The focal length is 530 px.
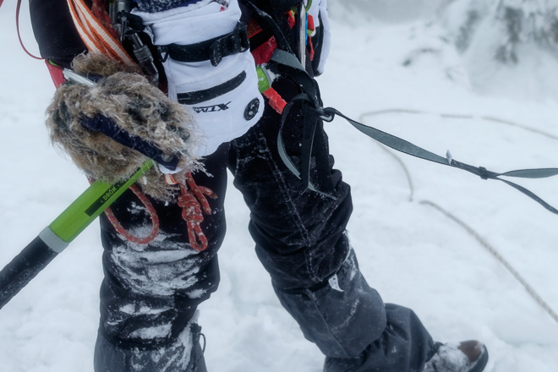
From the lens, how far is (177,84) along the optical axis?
3.30 ft

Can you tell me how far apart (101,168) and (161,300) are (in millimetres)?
392

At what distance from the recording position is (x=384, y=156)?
12.1 ft

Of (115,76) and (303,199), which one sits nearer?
(115,76)

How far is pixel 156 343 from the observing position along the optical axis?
1250 mm

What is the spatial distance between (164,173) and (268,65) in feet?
1.18

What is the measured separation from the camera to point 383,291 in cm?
217

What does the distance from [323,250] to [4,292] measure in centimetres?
74

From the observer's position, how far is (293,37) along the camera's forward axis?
123 cm

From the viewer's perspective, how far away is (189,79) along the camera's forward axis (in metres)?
0.99

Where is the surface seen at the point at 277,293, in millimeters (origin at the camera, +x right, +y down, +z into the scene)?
(-1, 319, 1564)

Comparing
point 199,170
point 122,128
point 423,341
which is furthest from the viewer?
point 423,341

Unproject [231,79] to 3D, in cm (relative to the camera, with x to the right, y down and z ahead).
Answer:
(-9, -20, 102)

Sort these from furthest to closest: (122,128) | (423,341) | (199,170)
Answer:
(423,341), (199,170), (122,128)

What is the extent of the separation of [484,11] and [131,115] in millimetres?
13374

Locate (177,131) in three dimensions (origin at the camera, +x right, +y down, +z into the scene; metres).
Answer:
(-0.17, -0.09, 0.92)

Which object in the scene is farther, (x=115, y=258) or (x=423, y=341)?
(x=423, y=341)

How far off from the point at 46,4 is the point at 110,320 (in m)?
0.68

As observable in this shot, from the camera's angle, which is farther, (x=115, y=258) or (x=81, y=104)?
(x=115, y=258)

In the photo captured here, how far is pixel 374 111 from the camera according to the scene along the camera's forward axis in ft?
16.0

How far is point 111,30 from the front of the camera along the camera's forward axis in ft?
3.32

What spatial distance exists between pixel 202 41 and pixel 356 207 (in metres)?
2.04

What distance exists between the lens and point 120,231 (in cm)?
113
